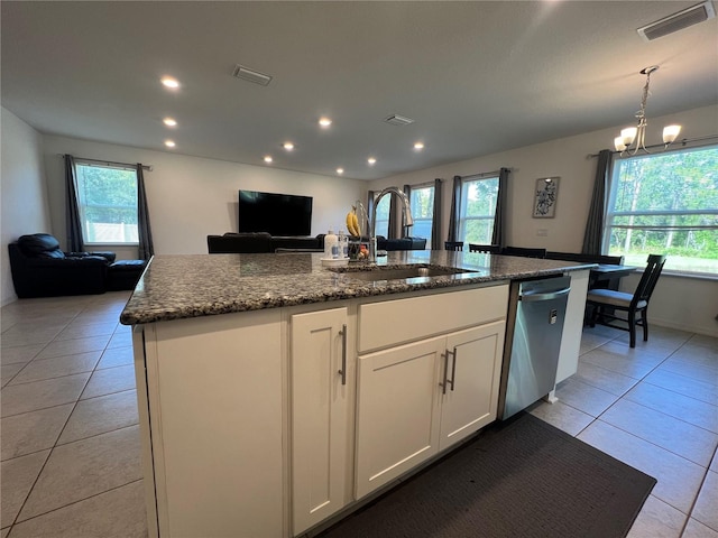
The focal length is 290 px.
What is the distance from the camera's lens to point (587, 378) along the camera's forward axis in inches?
86.6

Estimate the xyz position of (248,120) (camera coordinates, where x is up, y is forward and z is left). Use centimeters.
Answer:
(198, 381, 147)

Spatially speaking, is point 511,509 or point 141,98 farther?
point 141,98

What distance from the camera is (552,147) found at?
4.36 metres

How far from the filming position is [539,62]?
237 cm

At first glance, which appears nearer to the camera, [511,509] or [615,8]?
[511,509]

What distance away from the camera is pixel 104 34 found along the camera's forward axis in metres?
2.14

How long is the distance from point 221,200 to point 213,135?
81.6 inches

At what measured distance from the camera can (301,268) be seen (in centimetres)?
135

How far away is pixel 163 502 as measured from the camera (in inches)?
27.4

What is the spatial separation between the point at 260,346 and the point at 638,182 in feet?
16.4

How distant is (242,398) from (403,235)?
6.66 metres

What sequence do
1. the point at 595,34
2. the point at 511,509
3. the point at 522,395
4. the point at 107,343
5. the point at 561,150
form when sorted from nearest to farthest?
1. the point at 511,509
2. the point at 522,395
3. the point at 595,34
4. the point at 107,343
5. the point at 561,150

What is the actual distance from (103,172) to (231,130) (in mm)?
3005

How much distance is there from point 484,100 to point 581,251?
2.61 m

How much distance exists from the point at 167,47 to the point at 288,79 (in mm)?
971

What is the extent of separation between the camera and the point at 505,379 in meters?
1.49

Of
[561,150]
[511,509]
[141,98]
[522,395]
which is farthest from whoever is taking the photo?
[561,150]

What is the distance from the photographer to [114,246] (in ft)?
17.8

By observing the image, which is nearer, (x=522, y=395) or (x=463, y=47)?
(x=522, y=395)

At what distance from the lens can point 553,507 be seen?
117 cm

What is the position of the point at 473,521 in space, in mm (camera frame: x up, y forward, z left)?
(-971, 1095, -441)

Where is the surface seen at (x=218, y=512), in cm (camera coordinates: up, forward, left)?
(-67, 78, 38)
